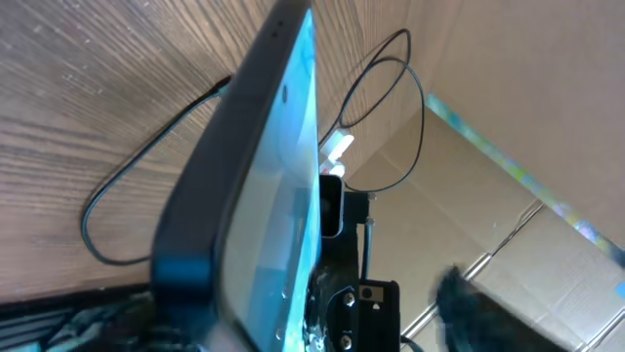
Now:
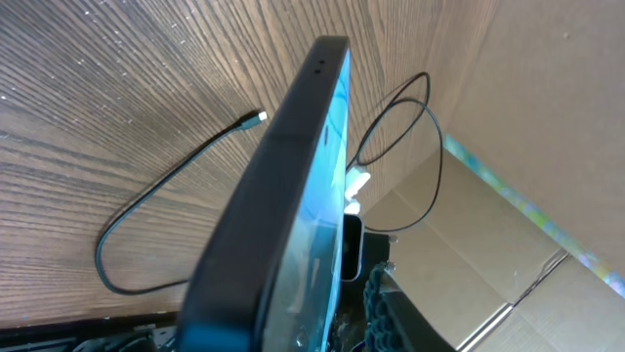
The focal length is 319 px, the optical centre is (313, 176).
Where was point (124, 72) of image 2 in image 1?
[87, 39]
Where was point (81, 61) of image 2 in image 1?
[38, 28]
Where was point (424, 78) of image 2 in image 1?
[404, 35]
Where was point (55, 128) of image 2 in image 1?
[20, 102]
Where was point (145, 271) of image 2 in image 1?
[135, 242]
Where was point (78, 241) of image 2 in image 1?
[62, 216]
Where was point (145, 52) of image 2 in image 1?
[108, 16]
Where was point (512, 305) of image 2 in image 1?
[490, 254]
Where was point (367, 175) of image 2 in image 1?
[351, 137]
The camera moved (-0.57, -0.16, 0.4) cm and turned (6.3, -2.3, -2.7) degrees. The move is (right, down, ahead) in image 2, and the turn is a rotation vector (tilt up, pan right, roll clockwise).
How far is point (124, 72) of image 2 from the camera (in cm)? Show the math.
In image 1: (87, 39)
Lens distortion: small
Corrected for the turn = (87, 39) rotated by (-6.3, 2.3, 2.7) degrees = (120, 72)
Parallax in x = 120 - 124 = -4 px, too small to triangulate
Estimated depth ≈ 20.3 cm
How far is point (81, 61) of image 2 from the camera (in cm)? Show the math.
In image 1: (38, 28)
Lens distortion: small
Corrected for the turn = (38, 28) rotated by (-6.3, 2.3, 2.7) degrees = (77, 61)
Parallax in x = 77 - 81 = -4 px, too small to triangulate
Estimated depth ≈ 18.2 cm
